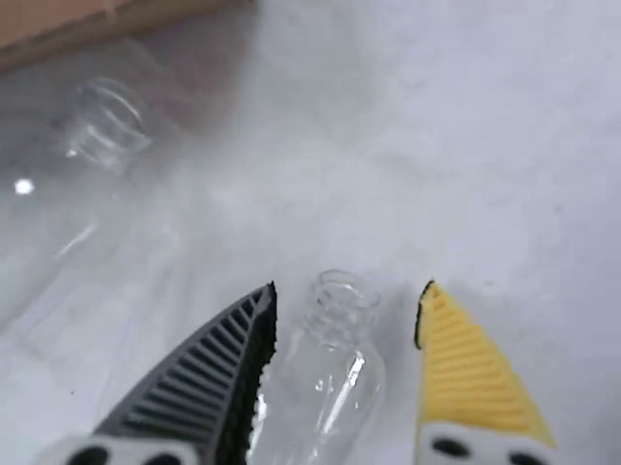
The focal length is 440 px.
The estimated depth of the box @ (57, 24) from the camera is 7.0 centimeters.
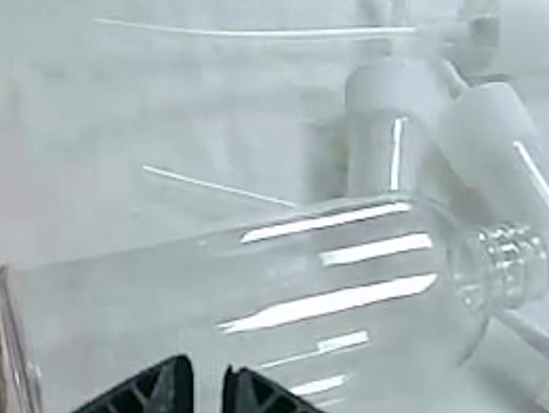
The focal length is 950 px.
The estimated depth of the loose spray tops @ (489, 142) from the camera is 24.5 centimeters.
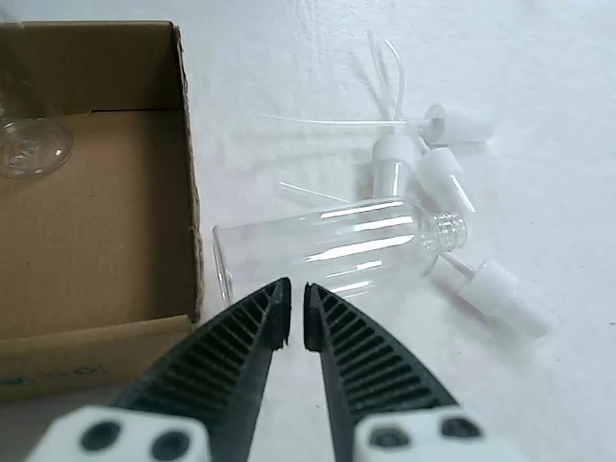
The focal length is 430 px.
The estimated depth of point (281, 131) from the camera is 25.2 centimeters.
